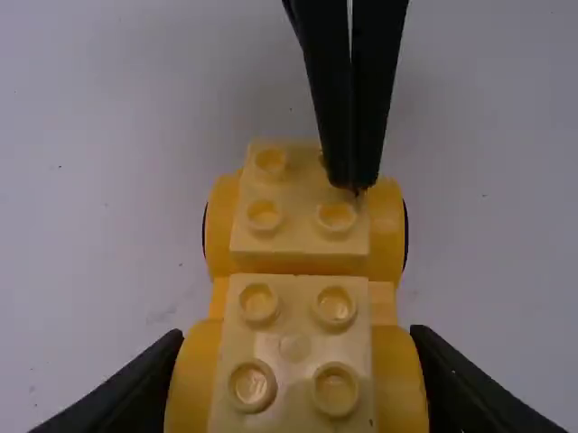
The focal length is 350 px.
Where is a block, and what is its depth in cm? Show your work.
Pixel: (293, 373)
Opposite edges: (219, 353), (370, 353)
Apparent size = 370 − 219 = 151 px
Actual size ≈ 3.2 cm
Distance from the camera = focal length × actual size / apparent size = 350 × 3.2 / 151 = 7.4 cm
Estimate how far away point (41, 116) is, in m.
0.169
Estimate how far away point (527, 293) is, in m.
0.115
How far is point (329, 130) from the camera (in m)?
0.069
